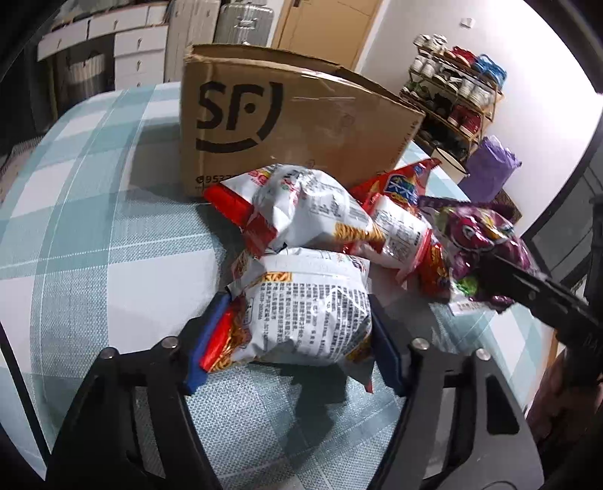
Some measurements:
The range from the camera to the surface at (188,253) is 0.14 meters.
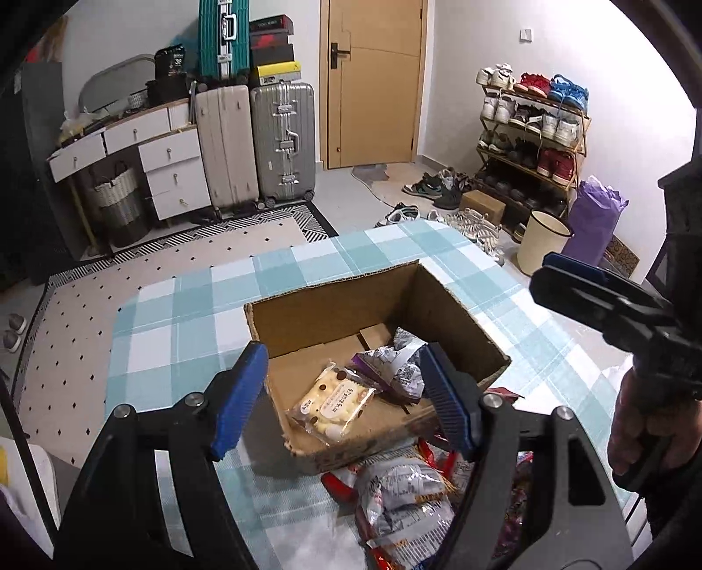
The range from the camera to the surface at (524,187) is 1.60 meters.
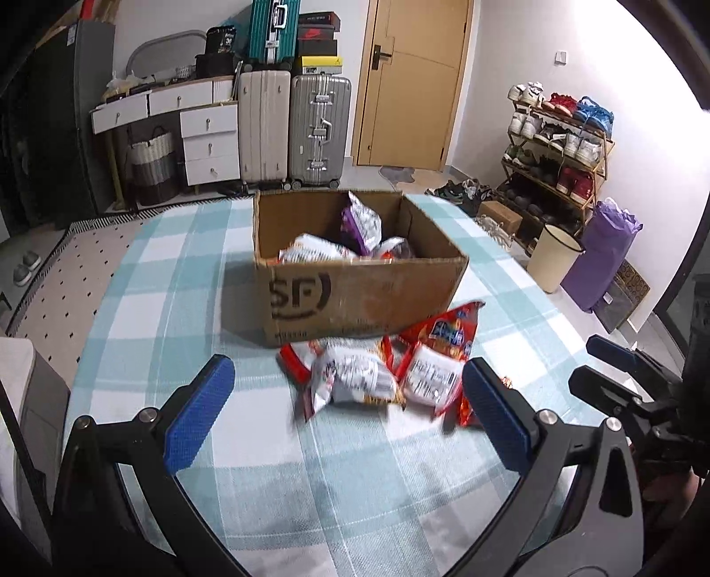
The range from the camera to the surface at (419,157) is 2.57 meters.
